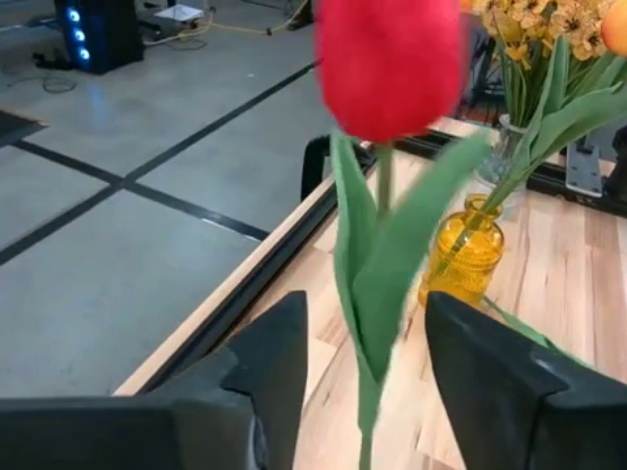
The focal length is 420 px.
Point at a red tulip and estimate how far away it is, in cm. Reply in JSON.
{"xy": [392, 52], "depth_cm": 9.1}
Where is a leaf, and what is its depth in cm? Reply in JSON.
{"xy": [604, 105], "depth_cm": 25.9}
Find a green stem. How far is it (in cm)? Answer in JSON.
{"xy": [383, 152], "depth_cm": 11.7}
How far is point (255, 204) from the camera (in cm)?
200.4
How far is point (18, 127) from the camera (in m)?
2.369
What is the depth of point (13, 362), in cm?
126.7
